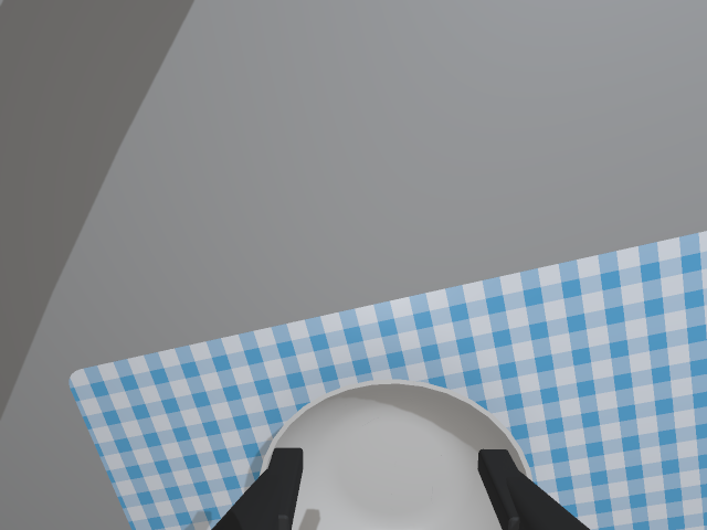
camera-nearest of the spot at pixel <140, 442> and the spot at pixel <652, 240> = the spot at pixel <652, 240>
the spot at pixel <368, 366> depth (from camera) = 11.0 inches
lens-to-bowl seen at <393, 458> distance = 11.4 inches
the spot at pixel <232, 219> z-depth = 10.3 inches
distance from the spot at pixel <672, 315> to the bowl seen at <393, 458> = 8.1 inches
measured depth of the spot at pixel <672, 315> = 10.2 inches
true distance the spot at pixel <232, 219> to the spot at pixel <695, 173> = 11.0 inches
